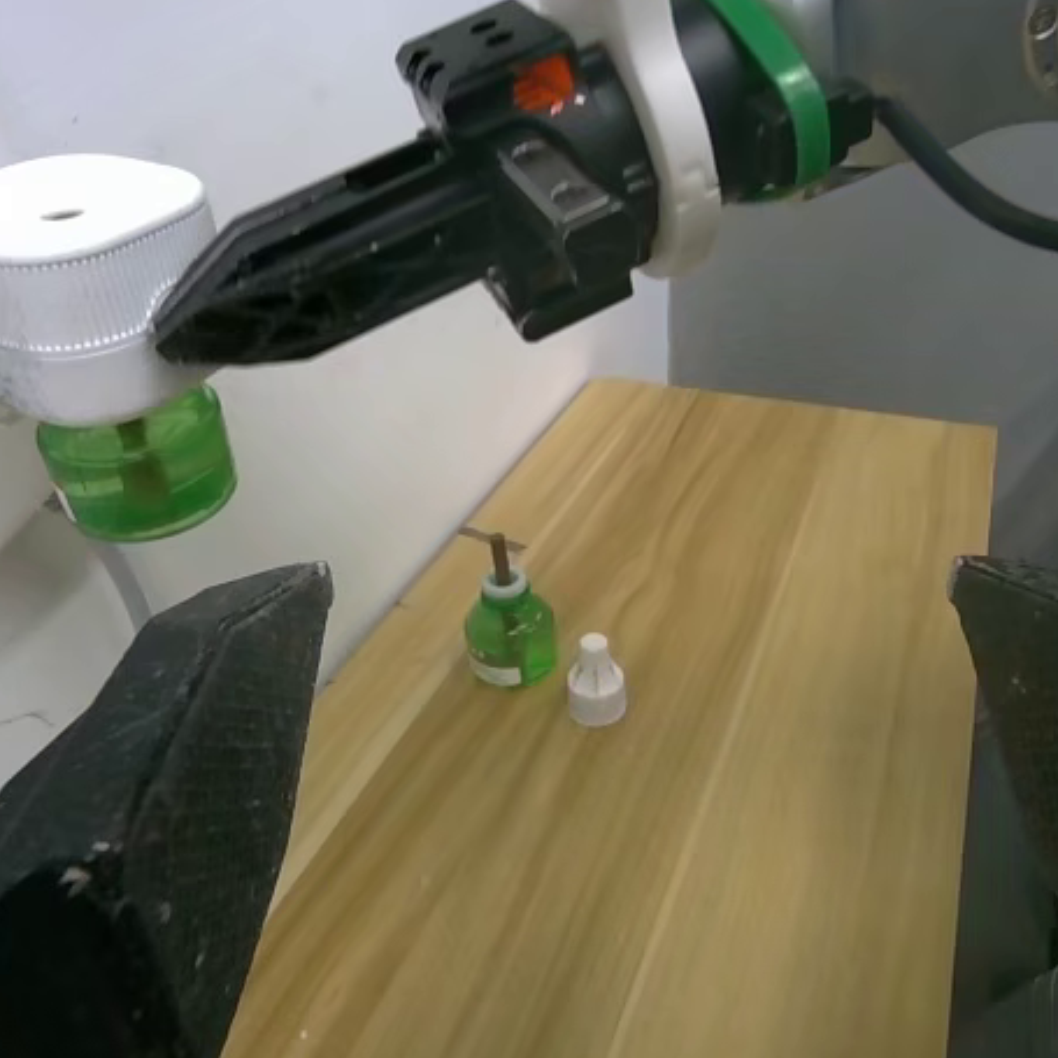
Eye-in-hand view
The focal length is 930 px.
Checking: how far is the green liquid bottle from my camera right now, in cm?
20.0 cm
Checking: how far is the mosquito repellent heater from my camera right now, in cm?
16.7 cm
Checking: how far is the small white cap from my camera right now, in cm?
40.5 cm
